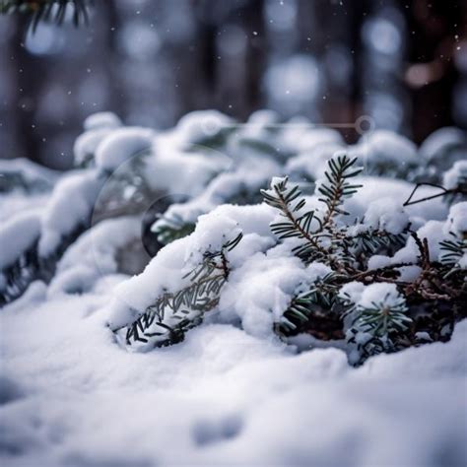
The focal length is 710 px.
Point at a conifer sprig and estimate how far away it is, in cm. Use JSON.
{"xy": [181, 303], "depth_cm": 58.7}
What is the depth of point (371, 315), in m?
0.533
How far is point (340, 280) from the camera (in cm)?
57.8
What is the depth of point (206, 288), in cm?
58.3
